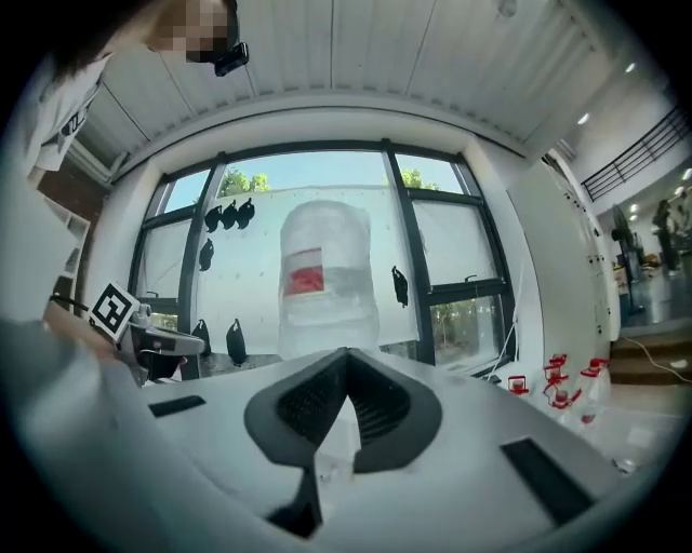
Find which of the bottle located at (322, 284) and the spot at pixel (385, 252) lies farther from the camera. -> spot at pixel (385, 252)
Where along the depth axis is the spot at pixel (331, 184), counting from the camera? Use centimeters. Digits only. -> 130.3
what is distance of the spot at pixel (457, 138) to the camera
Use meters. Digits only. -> 1.229
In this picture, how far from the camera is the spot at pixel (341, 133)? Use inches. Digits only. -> 51.1
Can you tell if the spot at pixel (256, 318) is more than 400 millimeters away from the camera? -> yes
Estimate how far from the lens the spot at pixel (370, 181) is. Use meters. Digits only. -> 1.328
